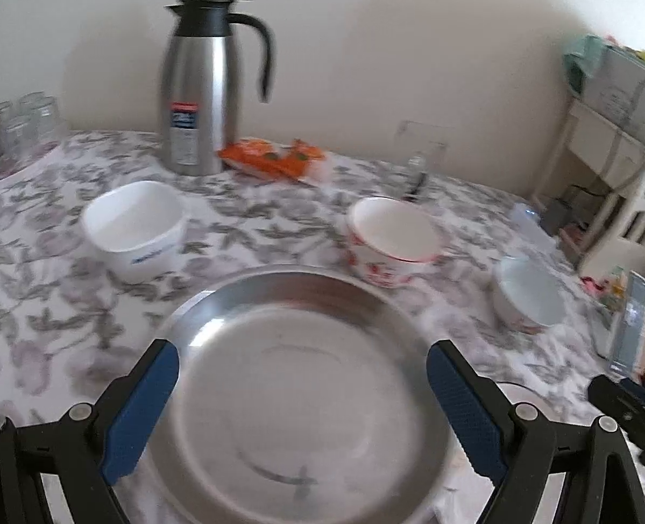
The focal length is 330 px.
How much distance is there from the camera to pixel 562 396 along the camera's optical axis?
0.305 meters

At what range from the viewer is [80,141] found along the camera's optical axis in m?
0.485

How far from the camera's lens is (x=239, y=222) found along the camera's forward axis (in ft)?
1.331

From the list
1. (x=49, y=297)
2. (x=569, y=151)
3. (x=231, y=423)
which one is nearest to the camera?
(x=231, y=423)

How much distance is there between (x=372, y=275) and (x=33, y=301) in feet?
1.244

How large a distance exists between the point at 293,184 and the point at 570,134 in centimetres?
65.0

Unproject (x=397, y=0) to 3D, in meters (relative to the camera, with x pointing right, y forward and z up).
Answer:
(0.141, 0.435, 0.455)

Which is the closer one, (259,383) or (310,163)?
(259,383)

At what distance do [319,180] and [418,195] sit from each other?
176mm

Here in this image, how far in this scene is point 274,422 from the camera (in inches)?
8.74

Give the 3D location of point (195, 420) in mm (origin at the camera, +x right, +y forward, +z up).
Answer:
(-89, 204, -114)

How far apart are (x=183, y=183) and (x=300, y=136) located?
26.4cm

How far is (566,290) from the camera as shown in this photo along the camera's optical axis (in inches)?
18.08

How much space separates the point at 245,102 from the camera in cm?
55.2

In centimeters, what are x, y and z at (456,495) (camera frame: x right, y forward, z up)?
(11.9, 21.5, -20.1)

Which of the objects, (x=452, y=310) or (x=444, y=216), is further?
(x=444, y=216)

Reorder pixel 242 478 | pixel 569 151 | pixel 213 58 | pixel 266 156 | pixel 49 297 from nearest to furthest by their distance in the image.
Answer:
pixel 242 478, pixel 49 297, pixel 213 58, pixel 266 156, pixel 569 151

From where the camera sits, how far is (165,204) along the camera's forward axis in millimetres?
334

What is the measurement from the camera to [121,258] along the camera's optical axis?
26.4cm

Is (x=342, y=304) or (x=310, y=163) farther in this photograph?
(x=310, y=163)

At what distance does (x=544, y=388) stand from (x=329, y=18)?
0.641 metres

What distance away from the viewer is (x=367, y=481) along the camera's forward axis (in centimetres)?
20.7

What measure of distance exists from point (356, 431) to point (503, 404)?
0.187 meters
